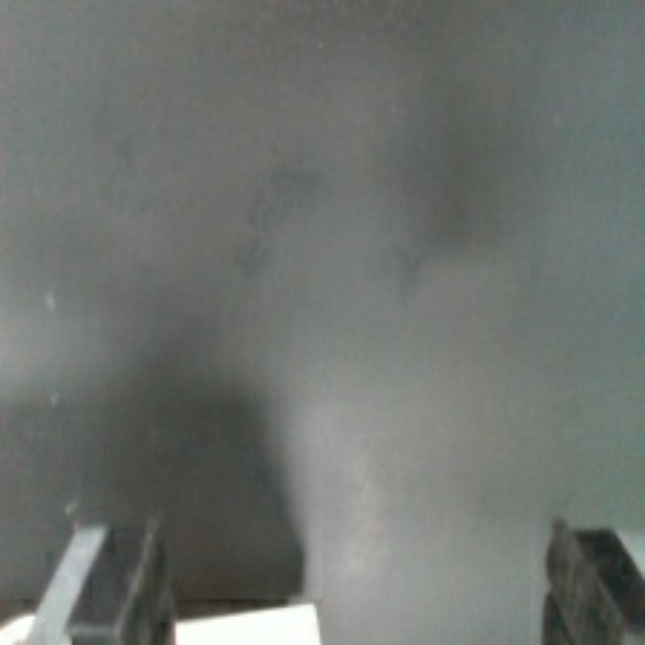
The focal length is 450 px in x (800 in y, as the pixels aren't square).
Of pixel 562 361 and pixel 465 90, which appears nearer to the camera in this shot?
pixel 465 90

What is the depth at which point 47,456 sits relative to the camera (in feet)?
0.32

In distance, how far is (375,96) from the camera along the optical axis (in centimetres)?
9.5

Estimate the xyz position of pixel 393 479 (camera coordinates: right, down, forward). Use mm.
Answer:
(17, 24, 117)

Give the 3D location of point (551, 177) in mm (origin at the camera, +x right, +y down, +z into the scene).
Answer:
(53, -19, 108)

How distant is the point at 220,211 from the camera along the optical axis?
0.307 ft

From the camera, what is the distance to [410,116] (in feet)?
0.32

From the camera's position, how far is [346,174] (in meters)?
0.10

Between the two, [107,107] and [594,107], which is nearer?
[107,107]

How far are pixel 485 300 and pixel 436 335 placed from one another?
0.043ft

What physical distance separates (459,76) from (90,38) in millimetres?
72

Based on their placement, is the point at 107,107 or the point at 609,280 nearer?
the point at 107,107

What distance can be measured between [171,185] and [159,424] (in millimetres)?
31

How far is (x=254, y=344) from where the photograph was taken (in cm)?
10.2

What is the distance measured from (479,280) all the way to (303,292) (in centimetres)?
4.3

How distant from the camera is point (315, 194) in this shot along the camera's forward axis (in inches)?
3.81

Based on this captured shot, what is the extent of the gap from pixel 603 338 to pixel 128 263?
0.12 metres

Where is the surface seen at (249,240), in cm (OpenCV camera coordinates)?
(-1.7, -0.9, 9.6)

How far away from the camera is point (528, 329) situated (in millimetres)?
116

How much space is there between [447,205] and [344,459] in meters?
0.04

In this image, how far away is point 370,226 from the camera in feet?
0.33
